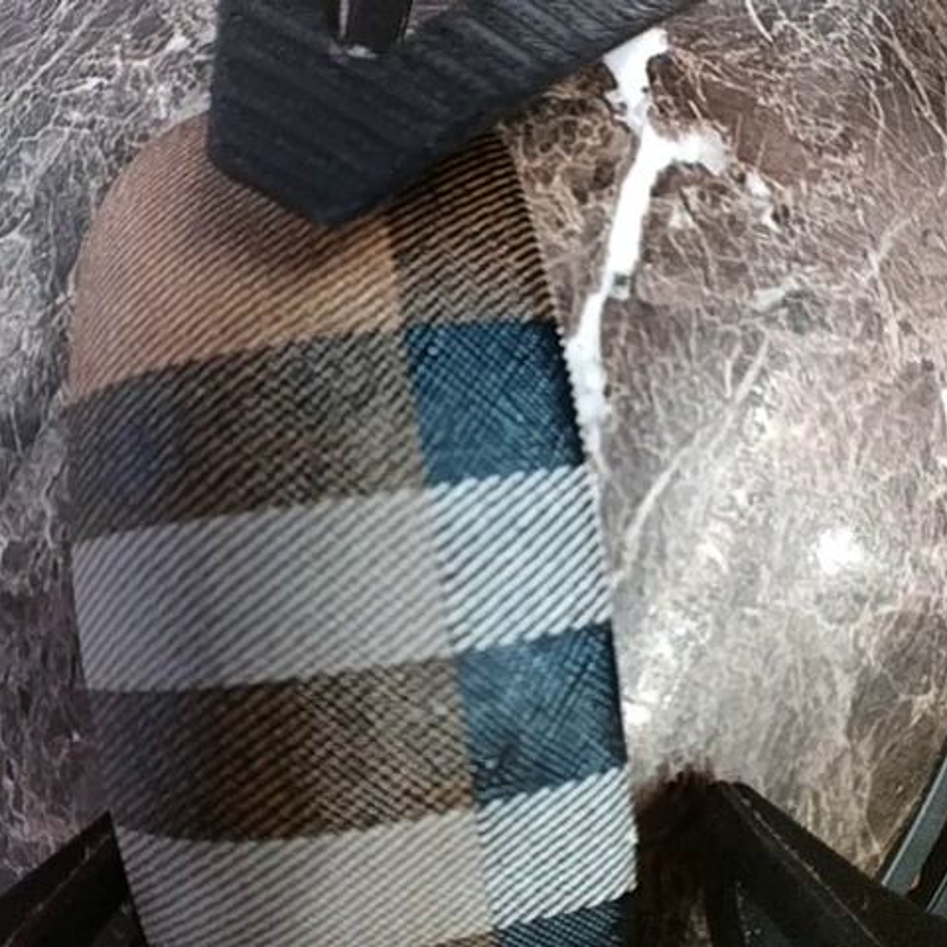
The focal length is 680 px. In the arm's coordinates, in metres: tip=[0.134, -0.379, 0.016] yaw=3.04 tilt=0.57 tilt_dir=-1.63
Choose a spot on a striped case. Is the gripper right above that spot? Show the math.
Striped case: at (340, 573)
Going straight down, the gripper lands at: (437, 835)
Gap right in the image ≈ -0.008 m
Gap up in the image ≈ 0.040 m
Image right, in the arm's axes = (cos(yaw), sin(yaw)) = (cos(3.04), sin(3.04)) = (-0.995, 0.101)
Image up, in the arm's axes = (-sin(yaw), cos(yaw)) = (-0.101, -0.995)
Move = gap right × image right + gap up × image up = -0.008 × (-0.995, 0.101) + 0.040 × (-0.101, -0.995) = (0.004, -0.041) m
Goal = tip + move = (0.134, -0.379) + (0.004, -0.041) = (0.138, -0.420) m
Length of the move = √(0.004² + (-0.041)²) = 0.041 m
Lined up (within 0.02 m)? 0.041 ≥ 0.02, so no
